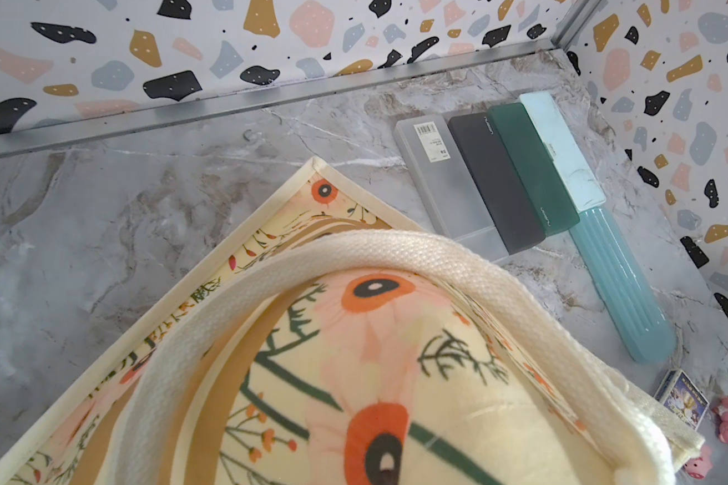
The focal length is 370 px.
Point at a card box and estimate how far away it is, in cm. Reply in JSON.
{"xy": [680, 400], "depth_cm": 50.7}
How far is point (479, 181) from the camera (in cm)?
49.6
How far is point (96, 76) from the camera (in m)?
0.38
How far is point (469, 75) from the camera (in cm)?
59.3
